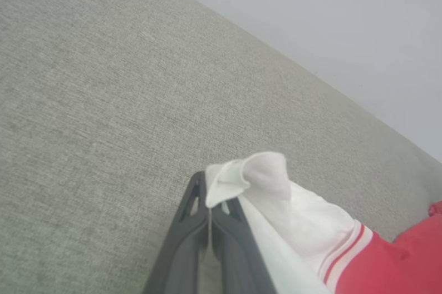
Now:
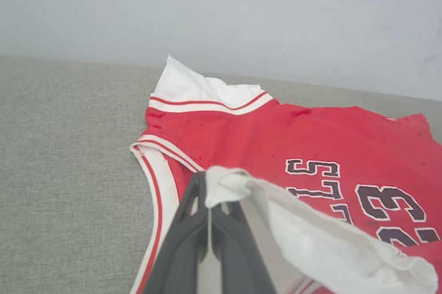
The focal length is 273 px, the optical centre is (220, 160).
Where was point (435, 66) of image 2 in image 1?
out of view
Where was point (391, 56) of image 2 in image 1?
[431, 118]
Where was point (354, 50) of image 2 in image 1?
[401, 96]
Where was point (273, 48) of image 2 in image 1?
[330, 59]
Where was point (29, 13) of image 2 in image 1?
out of view
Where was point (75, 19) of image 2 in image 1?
out of view
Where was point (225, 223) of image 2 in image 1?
on the gripper
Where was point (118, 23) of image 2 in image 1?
out of view
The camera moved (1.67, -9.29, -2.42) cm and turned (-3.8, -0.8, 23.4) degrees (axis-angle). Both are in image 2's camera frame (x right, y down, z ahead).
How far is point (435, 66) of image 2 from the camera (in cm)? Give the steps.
In image 1: out of view, so can't triangulate
Depth by eye: about 74.8 cm
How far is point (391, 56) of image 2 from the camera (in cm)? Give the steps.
In image 1: (431, 118)
Lens distortion: too large to triangulate
Depth by eye: about 68.9 cm
